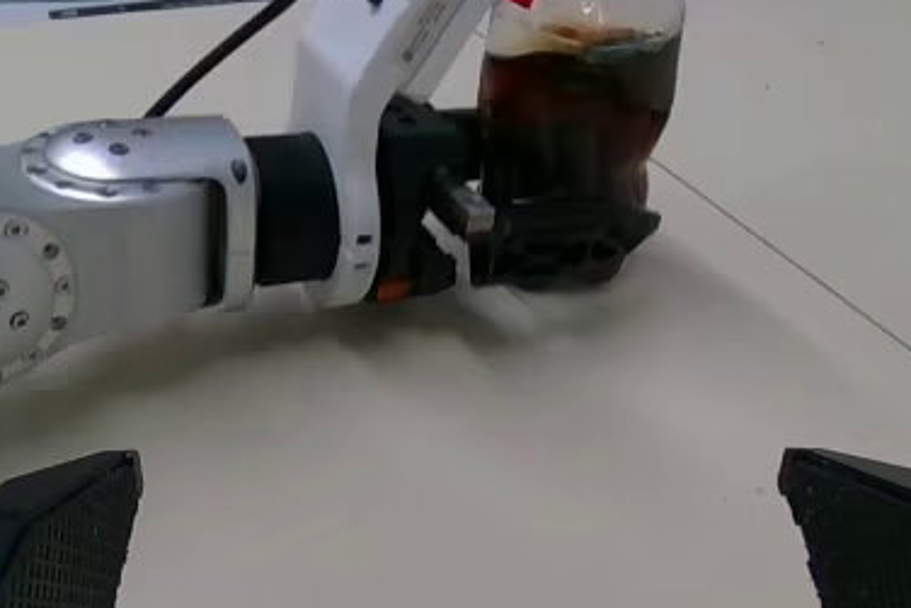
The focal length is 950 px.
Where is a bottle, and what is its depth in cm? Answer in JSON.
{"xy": [580, 69], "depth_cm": 30.9}
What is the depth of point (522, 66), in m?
0.315
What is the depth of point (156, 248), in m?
0.281
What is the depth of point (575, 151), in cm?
32.2
